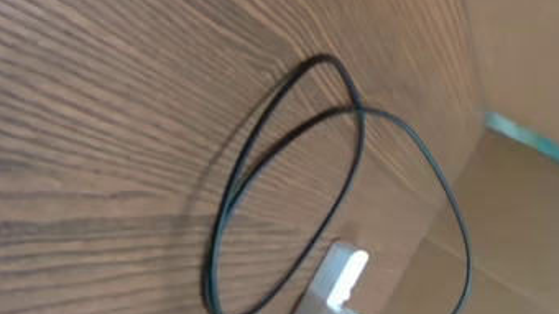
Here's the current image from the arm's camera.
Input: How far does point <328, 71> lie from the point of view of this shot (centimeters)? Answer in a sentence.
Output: I'd say 34.7cm.
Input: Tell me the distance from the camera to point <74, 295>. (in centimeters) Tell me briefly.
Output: Maybe 25.5cm.
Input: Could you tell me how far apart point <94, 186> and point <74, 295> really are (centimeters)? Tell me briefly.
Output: Approximately 5.8cm.
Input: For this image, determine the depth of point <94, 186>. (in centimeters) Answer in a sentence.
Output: Its depth is about 23.4cm.
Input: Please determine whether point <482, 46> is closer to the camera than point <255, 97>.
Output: no
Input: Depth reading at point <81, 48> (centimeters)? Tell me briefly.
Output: Maybe 19.9cm.
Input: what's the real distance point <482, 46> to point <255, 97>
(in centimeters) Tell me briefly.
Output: About 38.0cm, straight-line.
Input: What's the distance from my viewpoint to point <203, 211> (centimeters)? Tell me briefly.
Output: Looks like 30.8cm.
